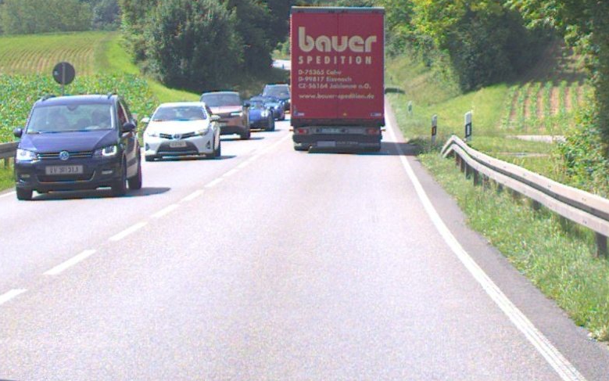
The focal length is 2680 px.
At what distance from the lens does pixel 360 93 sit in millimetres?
71859

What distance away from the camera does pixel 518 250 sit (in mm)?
27350

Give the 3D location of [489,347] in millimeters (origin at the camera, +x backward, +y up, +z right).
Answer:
(-16621, -967, 1149)

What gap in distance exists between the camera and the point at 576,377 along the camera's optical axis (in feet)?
48.9

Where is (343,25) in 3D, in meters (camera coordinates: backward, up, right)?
(-71.76, 4.39, 1.05)

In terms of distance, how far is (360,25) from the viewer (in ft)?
235

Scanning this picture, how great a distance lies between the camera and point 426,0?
7141cm

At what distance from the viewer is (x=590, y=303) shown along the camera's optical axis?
19.8 meters

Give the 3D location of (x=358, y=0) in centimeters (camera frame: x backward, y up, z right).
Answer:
(-7170, 506, 145)

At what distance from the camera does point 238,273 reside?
23.7 metres

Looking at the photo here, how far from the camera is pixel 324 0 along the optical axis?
71.8 meters

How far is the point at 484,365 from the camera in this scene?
51.2ft
